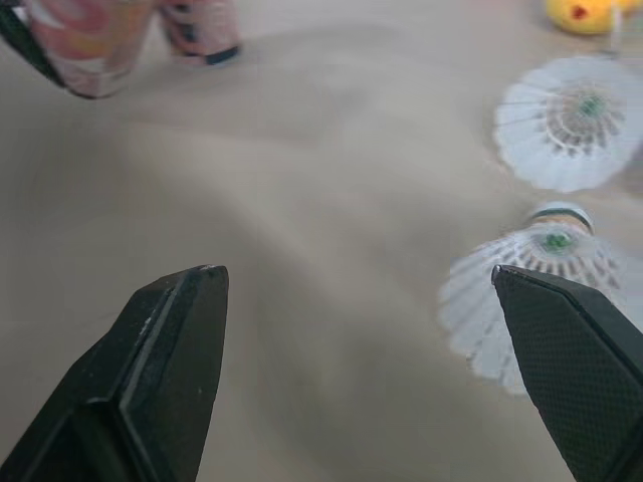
Q1. In this image, is pixel (593, 303) over 20 centimetres away from the camera? (Y/N)
A1. N

Q2. How far does the camera sit from the shuttlecocks at pixel (568, 122) in cm?
A2. 20.9 centimetres

Q3. Estimate depth: pixel (463, 317). Answer in cm.
A3. 14.9 centimetres

Q4. Compare the depth of pixel (448, 219) and pixel (366, 91); which is closer to the camera?
A4. pixel (448, 219)

